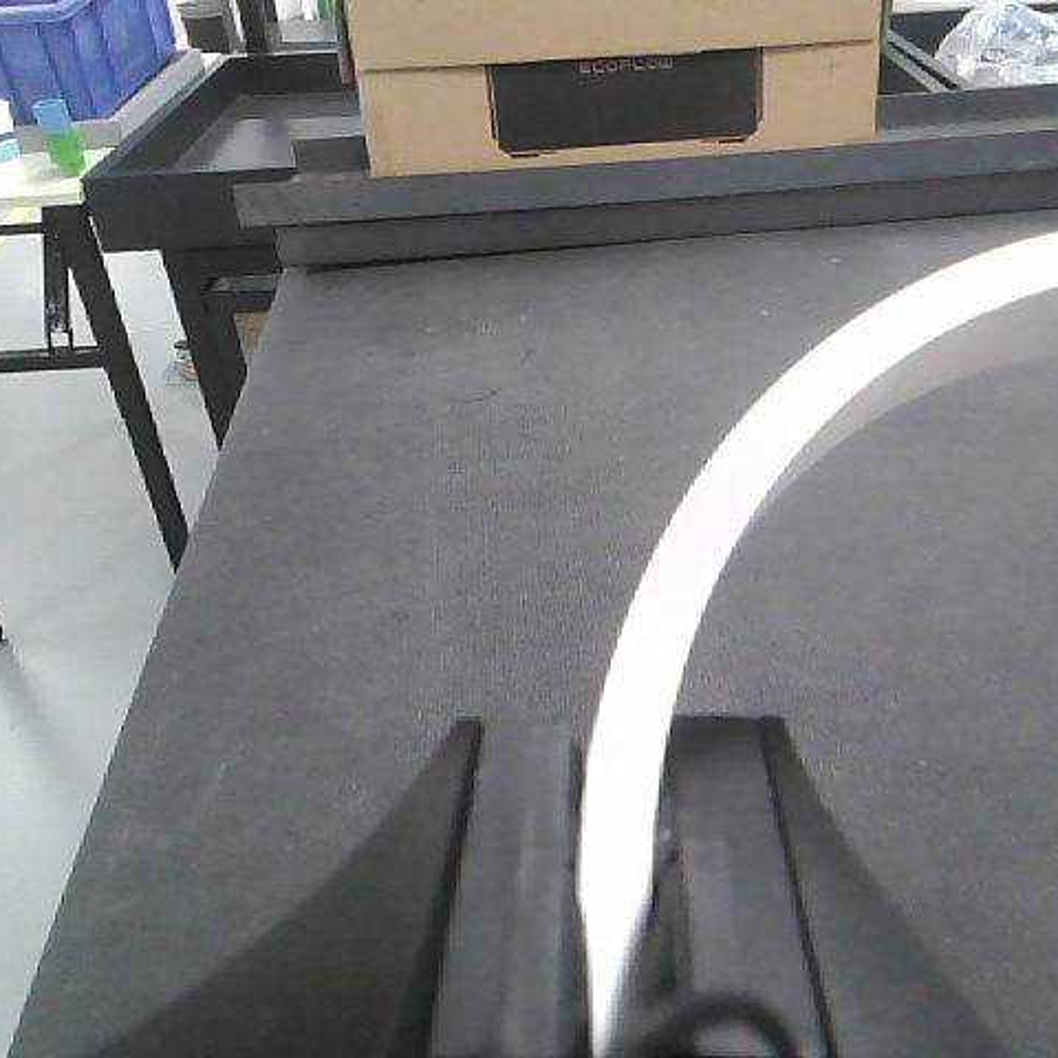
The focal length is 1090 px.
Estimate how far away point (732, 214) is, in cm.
97.9
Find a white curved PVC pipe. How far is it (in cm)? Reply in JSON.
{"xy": [867, 369], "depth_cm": 12.1}
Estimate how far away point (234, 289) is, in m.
1.165
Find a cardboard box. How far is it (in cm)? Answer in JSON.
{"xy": [450, 120], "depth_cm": 94.6}
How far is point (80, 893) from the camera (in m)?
0.420
